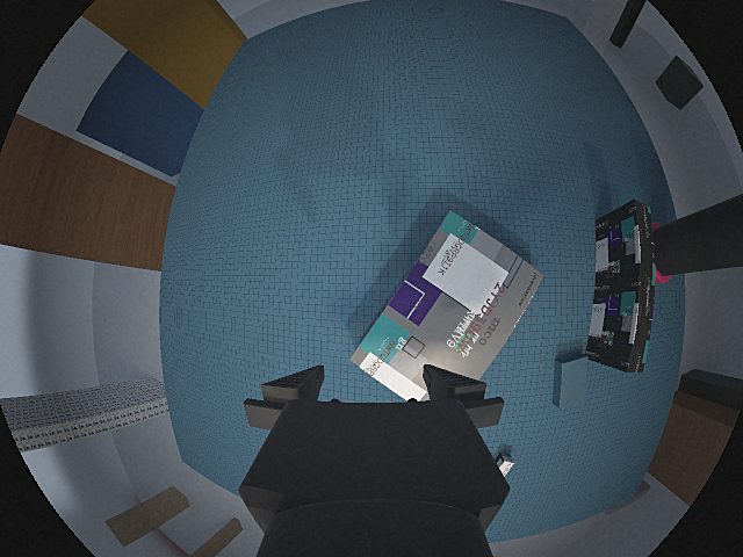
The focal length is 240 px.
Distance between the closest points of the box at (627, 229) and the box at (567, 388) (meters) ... 0.007 meters
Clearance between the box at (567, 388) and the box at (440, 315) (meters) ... 0.083 meters
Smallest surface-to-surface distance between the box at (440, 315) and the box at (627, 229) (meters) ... 0.098 meters
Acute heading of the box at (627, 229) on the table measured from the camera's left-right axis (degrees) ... 80 degrees
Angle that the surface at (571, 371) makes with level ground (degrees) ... 0 degrees
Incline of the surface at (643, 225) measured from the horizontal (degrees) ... 1 degree
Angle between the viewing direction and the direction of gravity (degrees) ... 13 degrees
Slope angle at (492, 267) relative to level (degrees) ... 0 degrees
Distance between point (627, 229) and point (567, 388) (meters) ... 0.189 meters
